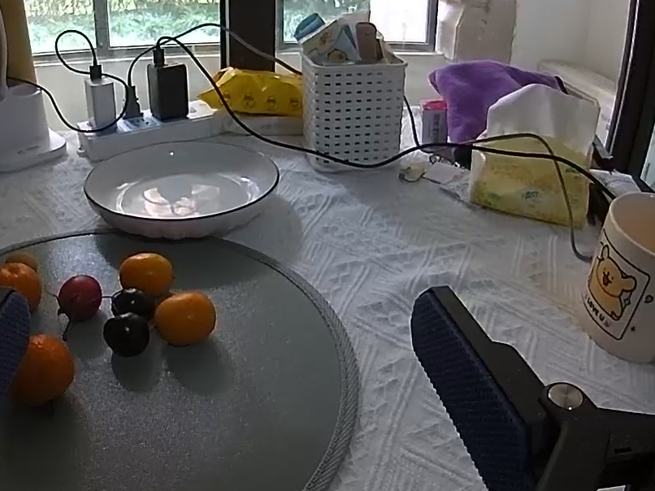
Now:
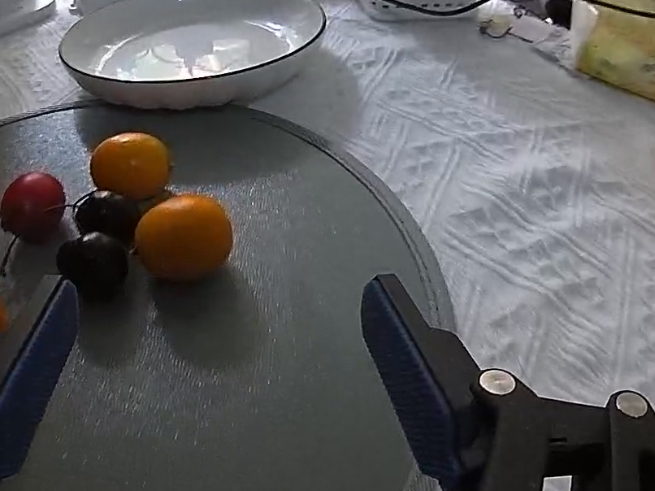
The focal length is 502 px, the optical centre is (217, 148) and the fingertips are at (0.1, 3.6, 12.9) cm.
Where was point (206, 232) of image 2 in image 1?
[200, 314]
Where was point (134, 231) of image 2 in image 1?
[153, 313]
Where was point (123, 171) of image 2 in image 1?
[143, 278]
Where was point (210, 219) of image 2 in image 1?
[203, 306]
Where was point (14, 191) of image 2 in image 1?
[67, 288]
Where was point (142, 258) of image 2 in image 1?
[158, 330]
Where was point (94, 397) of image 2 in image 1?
[128, 412]
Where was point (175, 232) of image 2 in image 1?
[180, 313]
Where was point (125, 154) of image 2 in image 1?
[143, 267]
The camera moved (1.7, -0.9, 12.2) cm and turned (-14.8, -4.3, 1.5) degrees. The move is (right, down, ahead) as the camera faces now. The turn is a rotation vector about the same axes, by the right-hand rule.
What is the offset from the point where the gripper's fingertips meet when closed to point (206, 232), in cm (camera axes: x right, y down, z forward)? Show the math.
Same point in image 1: (200, 314)
Lens distortion: too large to triangulate
Depth ≈ 18.0 cm
Right of the camera = (x − centre x) × depth ÷ focal length = (206 − 217) × 18.0 ÷ 502 = -0.4 cm
Down from the camera = (y − centre y) × depth ÷ focal length = (232 − 148) × 18.0 ÷ 502 = 3.0 cm
Offset = (right, down, depth) − fingertips = (-0.4, 3.0, 18.0) − (0.1, 3.6, 12.9) = (-0.5, -0.6, 5.1) cm
Between the fingers? no
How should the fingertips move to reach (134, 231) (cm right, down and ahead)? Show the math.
Same point in image 1: (153, 313)
Lens distortion: small
Corrected for the turn = (153, 313) rotated by (14.8, 4.3, -1.5) degrees = (196, 178)
Shift in x = 196 − 134 = 62 px
Pixels from centre = 196 − 217 = -21 px
Depth = (focal length × move right − pixels from centre × move ahead) ÷ shift = (502 × 1.7 − (-21) × 12.2) ÷ 62 = (853.4 − (-256.2)) ÷ 62 = 1109.6 ÷ 62 = 17.9 cm
Right of the camera = (x − centre x) × depth ÷ focal length = (134 − 217) × 17.9 ÷ 502 = -3.0 cm
Down from the camera = (y − centre y) × depth ÷ focal length = (231 − 148) × 17.9 ÷ 502 = 3.0 cm
Offset = (right, down, depth) − fingertips = (-3.0, 3.0, 17.9) − (0.1, 3.6, 12.9) = (-3.1, -0.6, 5.0) cm
Between the fingers? no
